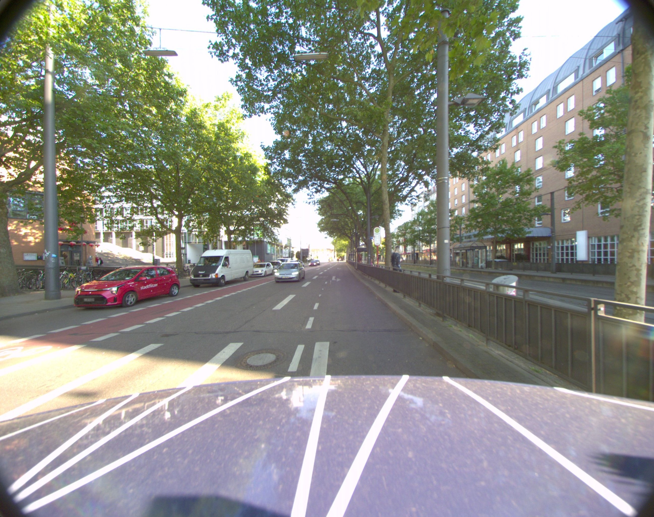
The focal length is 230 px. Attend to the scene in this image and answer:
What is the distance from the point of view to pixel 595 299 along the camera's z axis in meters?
8.99

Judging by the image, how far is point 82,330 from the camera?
6047 mm

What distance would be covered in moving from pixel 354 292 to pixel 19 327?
1115 centimetres

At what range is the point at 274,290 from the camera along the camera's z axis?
12761 mm

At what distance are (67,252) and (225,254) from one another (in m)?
35.1

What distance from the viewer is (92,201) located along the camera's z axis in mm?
20195

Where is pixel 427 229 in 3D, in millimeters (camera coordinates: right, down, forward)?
(16914, -5357, 39348)

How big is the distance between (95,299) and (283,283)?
9879 millimetres

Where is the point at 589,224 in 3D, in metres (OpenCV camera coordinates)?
(30.26, -4.21, 26.64)

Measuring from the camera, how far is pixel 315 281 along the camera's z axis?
17.6 m

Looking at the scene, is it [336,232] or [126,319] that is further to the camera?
[336,232]

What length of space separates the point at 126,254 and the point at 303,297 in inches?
2492

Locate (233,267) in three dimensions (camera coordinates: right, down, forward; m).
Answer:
(-6.74, 0.45, 16.36)

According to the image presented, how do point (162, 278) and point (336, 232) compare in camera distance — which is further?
point (336, 232)

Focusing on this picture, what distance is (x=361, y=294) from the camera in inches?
408

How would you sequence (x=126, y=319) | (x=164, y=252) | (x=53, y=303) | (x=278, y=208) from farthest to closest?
(x=164, y=252)
(x=278, y=208)
(x=53, y=303)
(x=126, y=319)

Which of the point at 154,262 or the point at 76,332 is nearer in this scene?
the point at 76,332

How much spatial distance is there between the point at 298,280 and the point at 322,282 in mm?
1677

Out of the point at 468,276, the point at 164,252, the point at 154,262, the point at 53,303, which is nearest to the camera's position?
the point at 53,303

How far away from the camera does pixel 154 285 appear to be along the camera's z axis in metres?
9.60

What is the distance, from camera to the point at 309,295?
1073 cm

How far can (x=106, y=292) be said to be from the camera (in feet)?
25.7

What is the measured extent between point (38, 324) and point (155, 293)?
3174 mm
